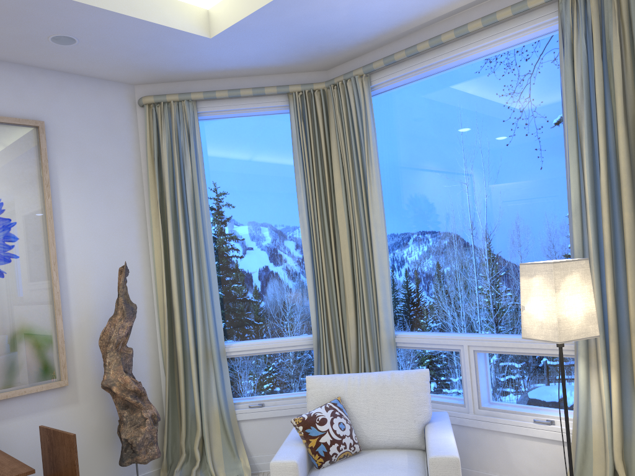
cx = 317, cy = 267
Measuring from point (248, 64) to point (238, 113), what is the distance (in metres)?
0.34

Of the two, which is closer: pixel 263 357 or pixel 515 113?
pixel 515 113

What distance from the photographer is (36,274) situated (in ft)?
9.72

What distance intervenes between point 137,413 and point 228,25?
2128 mm

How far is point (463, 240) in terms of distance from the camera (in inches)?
118

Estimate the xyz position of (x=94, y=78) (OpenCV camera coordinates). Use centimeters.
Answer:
(-133, -113, 327)

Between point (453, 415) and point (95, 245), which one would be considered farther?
point (95, 245)

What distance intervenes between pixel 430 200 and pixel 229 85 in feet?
4.82

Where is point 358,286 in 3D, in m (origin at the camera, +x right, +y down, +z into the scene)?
(0.25, 0.12, 3.36)

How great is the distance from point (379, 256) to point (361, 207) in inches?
12.7

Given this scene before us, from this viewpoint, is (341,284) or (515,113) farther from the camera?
(341,284)

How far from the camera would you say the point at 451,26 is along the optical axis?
287 cm

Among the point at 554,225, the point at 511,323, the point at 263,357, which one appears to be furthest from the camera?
the point at 263,357

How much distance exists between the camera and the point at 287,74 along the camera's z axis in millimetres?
3486

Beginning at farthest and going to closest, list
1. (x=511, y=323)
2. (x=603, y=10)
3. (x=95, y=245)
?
(x=95, y=245), (x=511, y=323), (x=603, y=10)

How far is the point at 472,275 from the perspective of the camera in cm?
297

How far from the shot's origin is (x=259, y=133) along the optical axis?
355 centimetres

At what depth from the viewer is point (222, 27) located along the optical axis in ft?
9.15

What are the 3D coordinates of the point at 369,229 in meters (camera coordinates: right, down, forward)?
(0.31, -0.23, 3.30)

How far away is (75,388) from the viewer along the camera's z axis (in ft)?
10.1

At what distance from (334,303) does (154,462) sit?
4.87ft

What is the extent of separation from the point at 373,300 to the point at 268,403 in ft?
3.09

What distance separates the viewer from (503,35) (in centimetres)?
266
